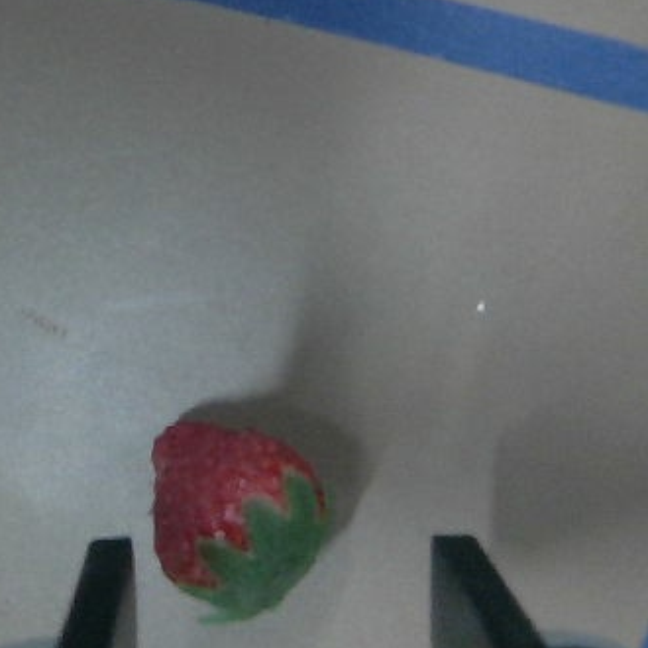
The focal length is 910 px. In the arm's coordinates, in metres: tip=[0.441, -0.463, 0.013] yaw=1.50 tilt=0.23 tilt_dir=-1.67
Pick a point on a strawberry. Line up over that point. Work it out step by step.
Strawberry: at (238, 497)
Spot straight below the gripper: (281, 588)
Offset right in the image: about -0.006 m
Offset up in the image: about 0.019 m
Image right, in the arm's axes = (cos(yaw), sin(yaw)) = (cos(1.50), sin(1.50)) = (0.071, 0.997)
Image up, in the arm's axes = (-sin(yaw), cos(yaw)) = (-0.997, 0.071)
Move = offset right * image right + offset up * image up = -0.006 * (0.071, 0.997) + 0.019 * (-0.997, 0.071) = (-0.019, -0.005) m
Target = tip + move = (0.441, -0.463) + (-0.019, -0.005) = (0.422, -0.468) m
Distance to move = sqrt((-0.019)^2 + (-0.005)^2) = 0.01965 m
Lined up before moving (within 0.02 m)? 0.01965 < 0.02, so yes
